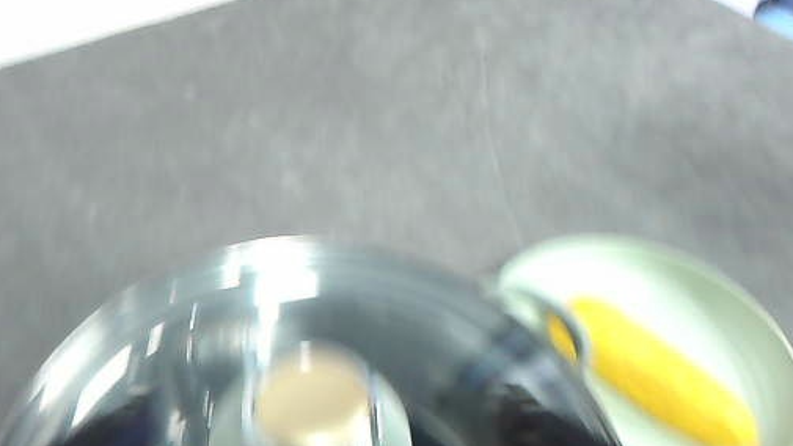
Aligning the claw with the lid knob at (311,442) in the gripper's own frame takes 0.5 cm left and 5.4 cm down.
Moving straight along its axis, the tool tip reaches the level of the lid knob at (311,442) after 7.0 cm.
